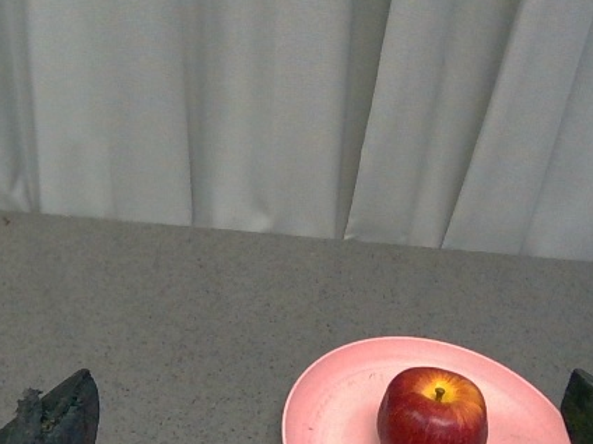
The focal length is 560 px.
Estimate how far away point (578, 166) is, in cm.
65.7
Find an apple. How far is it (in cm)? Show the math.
Location: (431, 416)
Endpoints: (376, 427), (487, 427)
Size in pixels = 487 - 376 = 111 px
Real size ≈ 7.4 cm
Distance from the camera = focal length * real size / size in pixels = 560 * 7.4 / 111 = 37.3 cm
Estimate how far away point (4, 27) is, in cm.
64.5
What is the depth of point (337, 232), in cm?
74.2
